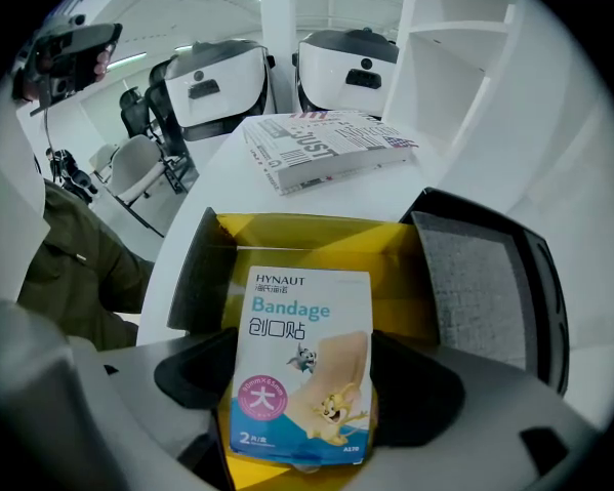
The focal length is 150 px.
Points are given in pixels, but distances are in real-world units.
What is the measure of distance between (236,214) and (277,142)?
131 mm

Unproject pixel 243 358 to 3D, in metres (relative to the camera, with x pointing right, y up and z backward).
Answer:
(-0.034, -0.060, -0.067)

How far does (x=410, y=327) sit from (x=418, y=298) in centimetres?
2.6

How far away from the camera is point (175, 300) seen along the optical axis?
65mm

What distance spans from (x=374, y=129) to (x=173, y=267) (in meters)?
0.341

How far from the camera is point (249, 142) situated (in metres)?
0.220

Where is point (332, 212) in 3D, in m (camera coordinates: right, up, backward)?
(0.027, 0.035, -0.162)

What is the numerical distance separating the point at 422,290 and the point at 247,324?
0.470 ft

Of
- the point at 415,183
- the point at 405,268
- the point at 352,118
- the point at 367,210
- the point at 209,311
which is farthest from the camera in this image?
the point at 352,118

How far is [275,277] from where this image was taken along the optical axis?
0.292 feet

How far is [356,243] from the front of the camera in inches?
4.73

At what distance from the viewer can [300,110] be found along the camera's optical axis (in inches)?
26.26

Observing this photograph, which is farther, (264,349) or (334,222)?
(334,222)

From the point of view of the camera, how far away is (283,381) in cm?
6.2

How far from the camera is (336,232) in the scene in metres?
0.109

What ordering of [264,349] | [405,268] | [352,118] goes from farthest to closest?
[352,118] → [405,268] → [264,349]

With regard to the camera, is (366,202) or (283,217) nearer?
(283,217)

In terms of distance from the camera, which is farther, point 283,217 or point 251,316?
point 283,217

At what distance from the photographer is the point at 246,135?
212mm

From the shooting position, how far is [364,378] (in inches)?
2.55

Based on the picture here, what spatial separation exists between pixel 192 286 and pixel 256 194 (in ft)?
0.427

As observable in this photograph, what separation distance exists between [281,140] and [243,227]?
0.138m

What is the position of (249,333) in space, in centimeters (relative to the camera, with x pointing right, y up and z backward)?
(-3.1, -4.8, -7.4)
